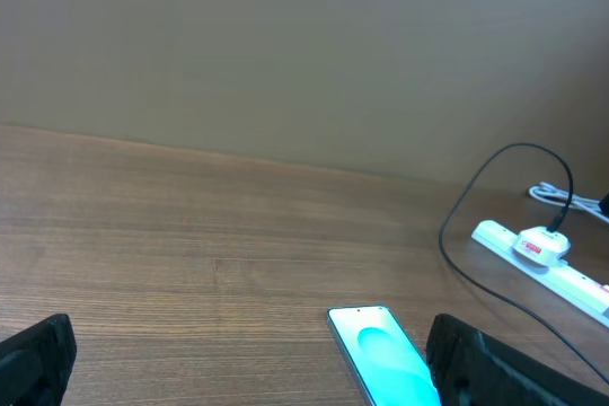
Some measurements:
What distance along the pointing axis separates the jaws from the phone at [388, 367]?
A: 14.1 cm B: 6.2 cm C: 9.3 cm D: 21.2 cm
A
How should I move, left or right, to get my gripper in line with the phone at [388, 367]?
A: left B: right
B
